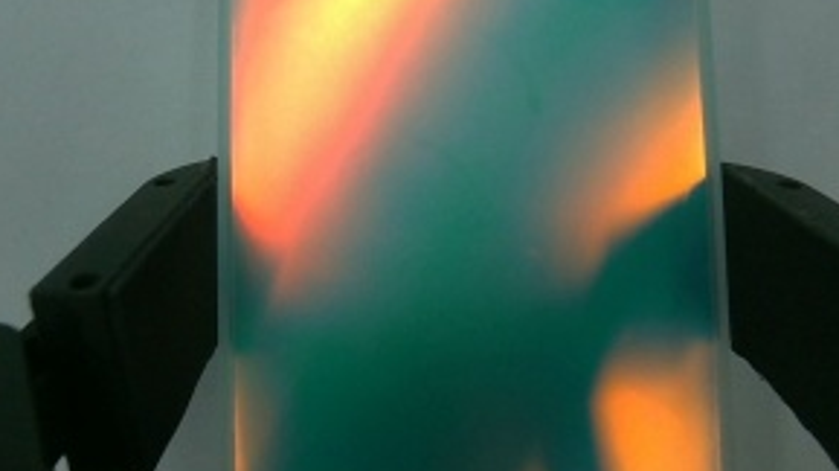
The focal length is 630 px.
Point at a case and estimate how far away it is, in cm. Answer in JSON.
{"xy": [468, 167], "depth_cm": 8.6}
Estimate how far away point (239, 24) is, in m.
0.087
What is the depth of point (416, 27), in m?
0.088
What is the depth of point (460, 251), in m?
0.085
